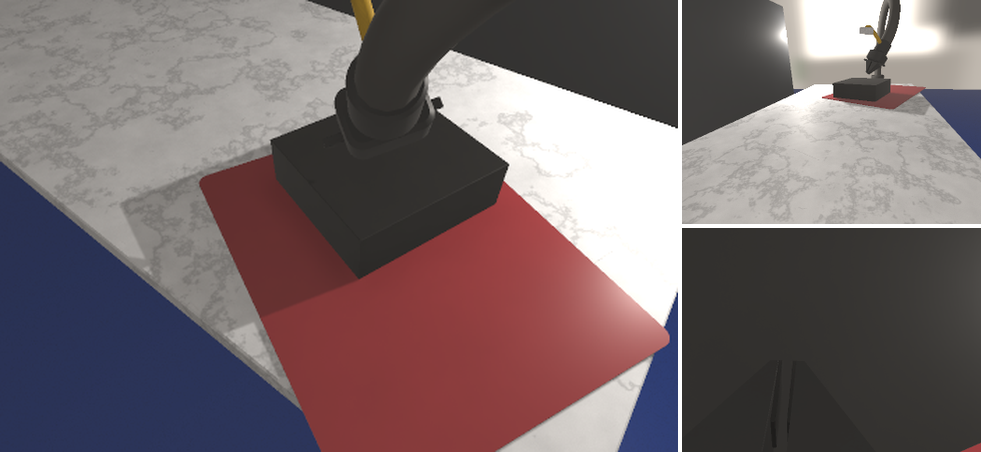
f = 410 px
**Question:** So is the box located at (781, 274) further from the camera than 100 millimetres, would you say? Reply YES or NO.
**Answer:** YES.

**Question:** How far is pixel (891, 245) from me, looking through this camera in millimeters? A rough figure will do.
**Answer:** 179

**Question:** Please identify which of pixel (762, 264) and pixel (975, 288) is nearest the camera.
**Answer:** pixel (762, 264)

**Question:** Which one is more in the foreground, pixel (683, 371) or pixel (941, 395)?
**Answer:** pixel (683, 371)

